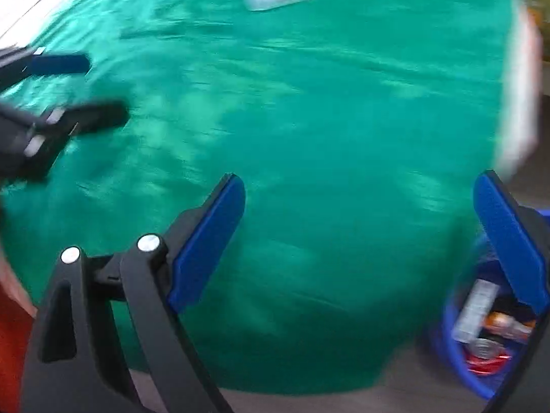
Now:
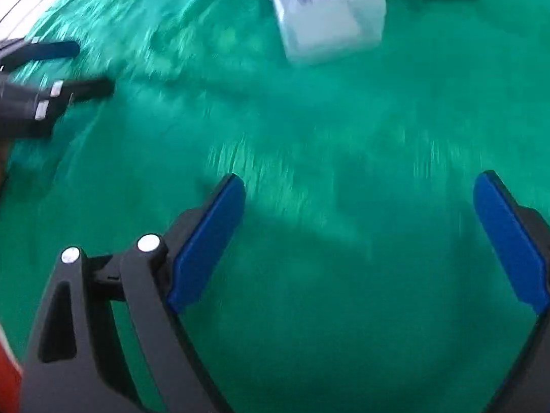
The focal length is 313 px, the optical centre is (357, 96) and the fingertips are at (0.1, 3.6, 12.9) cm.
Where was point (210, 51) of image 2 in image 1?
[197, 12]
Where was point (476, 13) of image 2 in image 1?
out of view
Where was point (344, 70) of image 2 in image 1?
[289, 11]
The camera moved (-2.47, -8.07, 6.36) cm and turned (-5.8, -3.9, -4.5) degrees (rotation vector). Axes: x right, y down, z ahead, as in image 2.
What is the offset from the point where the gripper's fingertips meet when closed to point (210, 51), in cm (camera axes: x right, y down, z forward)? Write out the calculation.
Same point in image 1: (197, 12)
Lens distortion: too large to triangulate
Depth by eye ≈ 18.3 cm
Right of the camera ≈ -9.4 cm
Down from the camera ≈ -2.9 cm
From the fingertips = (right, down, depth) - fingertips = (-9.4, -2.9, 18.3) - (0.1, 3.6, 12.9) = (-9.5, -6.5, 5.4) cm
Between the fingers? no
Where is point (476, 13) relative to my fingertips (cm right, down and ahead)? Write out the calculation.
Same point in image 1: out of view, so can't triangulate
Depth by eye ≈ 20.5 cm
Right of the camera ≈ 8.4 cm
Down from the camera ≈ -5.9 cm
From the fingertips = (right, down, depth) - fingertips = (8.4, -5.9, 20.5) - (0.1, 3.6, 12.9) = (8.3, -9.5, 7.6) cm
Between the fingers? no
